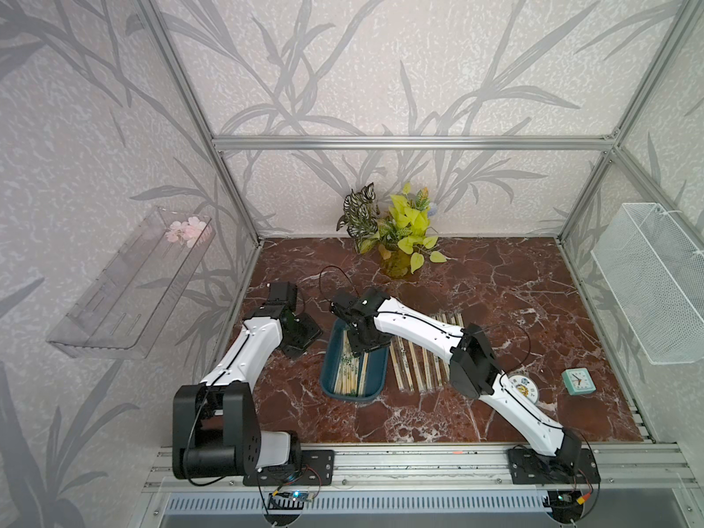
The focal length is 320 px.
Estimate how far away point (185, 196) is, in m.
0.879
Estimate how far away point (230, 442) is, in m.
0.421
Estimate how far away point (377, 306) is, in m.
0.678
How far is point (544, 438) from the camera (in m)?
0.637
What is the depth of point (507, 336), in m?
0.973
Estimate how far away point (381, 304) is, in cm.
67.9
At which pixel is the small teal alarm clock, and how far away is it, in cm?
(578, 381), 86.2 cm
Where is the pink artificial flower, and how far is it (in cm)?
(194, 232), 77.0 cm
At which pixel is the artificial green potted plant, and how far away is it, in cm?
(399, 235), 92.9 cm
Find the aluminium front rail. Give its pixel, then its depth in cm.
(477, 468), 76.2 cm
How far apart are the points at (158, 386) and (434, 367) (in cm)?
69.2
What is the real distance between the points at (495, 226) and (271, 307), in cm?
90.2
